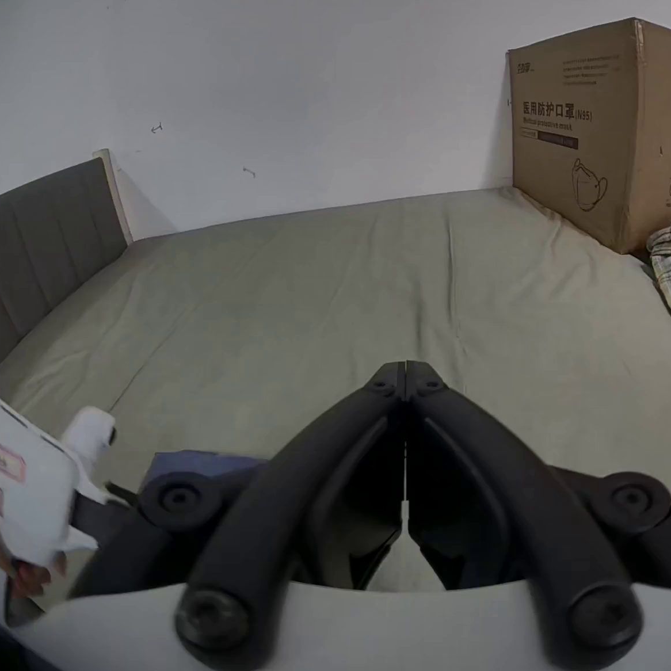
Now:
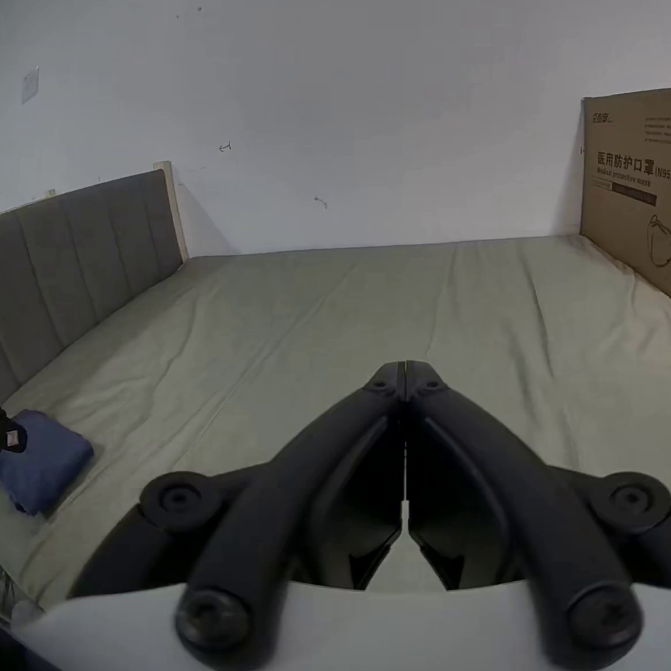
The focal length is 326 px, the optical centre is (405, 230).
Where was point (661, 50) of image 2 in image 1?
[593, 1]
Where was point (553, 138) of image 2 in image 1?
[477, 91]
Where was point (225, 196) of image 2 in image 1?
[160, 176]
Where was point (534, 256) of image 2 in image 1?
[458, 208]
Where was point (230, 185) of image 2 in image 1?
[164, 164]
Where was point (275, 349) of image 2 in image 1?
[194, 310]
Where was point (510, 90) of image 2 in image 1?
[429, 46]
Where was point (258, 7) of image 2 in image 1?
out of view
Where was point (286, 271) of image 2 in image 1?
[217, 241]
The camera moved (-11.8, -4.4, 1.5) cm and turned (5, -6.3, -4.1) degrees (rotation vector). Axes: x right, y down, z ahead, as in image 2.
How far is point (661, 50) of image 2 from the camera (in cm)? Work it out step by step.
In image 1: (593, 1)
Lens distortion: too large to triangulate
Estimated depth: about 90.6 cm
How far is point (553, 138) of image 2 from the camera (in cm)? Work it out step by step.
In image 1: (477, 91)
Lens distortion: too large to triangulate
Estimated depth: about 102.5 cm
